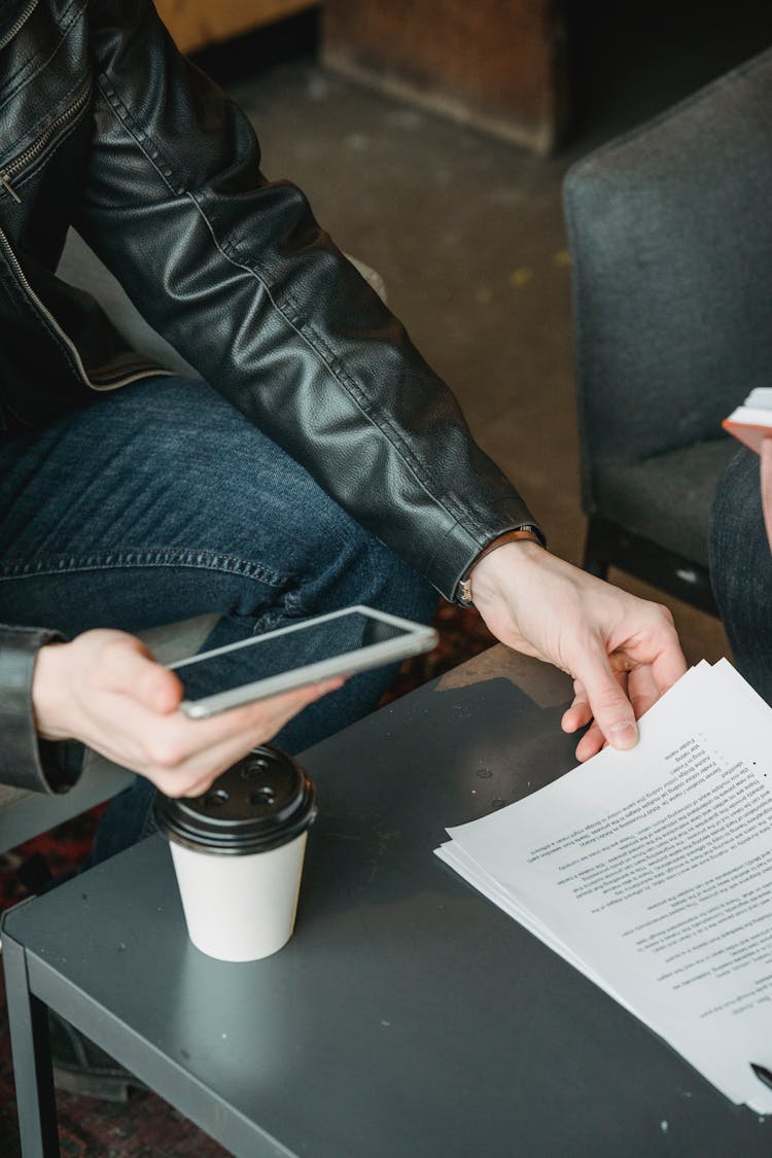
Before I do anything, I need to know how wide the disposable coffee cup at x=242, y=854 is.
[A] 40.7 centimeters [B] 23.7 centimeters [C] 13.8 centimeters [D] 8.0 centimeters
[D] 8.0 centimeters

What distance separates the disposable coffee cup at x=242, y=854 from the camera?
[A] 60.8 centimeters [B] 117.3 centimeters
[B] 117.3 centimeters

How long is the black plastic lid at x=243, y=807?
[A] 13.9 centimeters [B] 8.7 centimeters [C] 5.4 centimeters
[B] 8.7 centimeters

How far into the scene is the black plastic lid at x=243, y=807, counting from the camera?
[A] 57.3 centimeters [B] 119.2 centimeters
[B] 119.2 centimeters

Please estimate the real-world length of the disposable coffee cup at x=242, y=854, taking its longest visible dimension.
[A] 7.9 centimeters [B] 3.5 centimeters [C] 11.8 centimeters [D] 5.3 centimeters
[C] 11.8 centimeters

